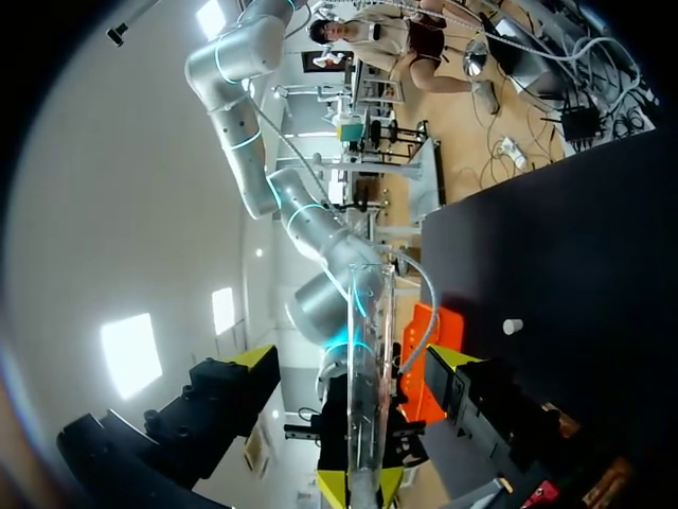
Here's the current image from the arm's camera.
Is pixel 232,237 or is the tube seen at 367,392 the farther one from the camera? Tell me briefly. Farther: pixel 232,237
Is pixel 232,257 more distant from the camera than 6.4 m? No.
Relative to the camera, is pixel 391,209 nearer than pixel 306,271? Yes.
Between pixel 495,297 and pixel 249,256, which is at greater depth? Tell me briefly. Pixel 249,256 is deeper.
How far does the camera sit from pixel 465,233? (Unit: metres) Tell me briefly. It's about 0.42 m away.
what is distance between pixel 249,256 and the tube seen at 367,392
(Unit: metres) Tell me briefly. Close to 4.07 m.
